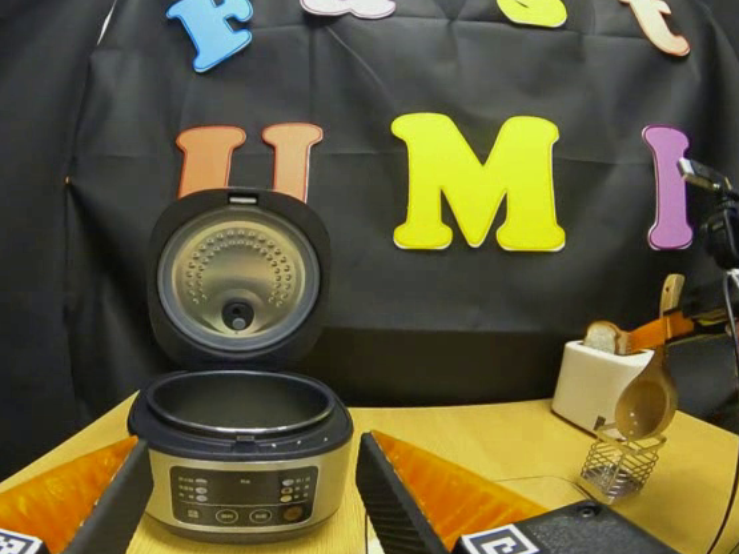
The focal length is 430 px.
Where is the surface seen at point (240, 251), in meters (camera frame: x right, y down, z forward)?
(-0.143, -0.033, 0.454)

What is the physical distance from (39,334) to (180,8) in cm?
96.8

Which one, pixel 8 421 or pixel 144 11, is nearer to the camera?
pixel 8 421

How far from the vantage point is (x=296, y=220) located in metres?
0.45

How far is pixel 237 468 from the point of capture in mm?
289

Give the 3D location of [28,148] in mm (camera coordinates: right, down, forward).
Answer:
(-687, -309, 625)

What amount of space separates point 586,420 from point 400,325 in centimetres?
39.6

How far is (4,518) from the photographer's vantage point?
59mm

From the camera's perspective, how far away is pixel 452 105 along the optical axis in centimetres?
74.2

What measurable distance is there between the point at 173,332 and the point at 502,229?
578mm

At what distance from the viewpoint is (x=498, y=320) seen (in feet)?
2.47

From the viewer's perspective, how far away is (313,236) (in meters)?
0.47

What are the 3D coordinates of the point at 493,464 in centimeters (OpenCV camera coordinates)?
(18.9, 29.2, 52.7)

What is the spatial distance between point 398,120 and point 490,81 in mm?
216

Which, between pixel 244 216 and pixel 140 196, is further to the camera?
pixel 140 196

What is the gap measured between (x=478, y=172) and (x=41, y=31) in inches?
40.44

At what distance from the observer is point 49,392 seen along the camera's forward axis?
2.230 feet

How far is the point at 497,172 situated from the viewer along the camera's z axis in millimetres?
733

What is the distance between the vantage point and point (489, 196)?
73.8 centimetres

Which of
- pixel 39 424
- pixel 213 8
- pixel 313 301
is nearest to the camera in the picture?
pixel 313 301

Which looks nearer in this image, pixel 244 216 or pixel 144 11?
pixel 244 216

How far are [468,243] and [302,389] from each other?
0.45m

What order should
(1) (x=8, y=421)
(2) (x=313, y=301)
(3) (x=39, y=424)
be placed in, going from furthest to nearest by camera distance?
(3) (x=39, y=424) > (1) (x=8, y=421) > (2) (x=313, y=301)
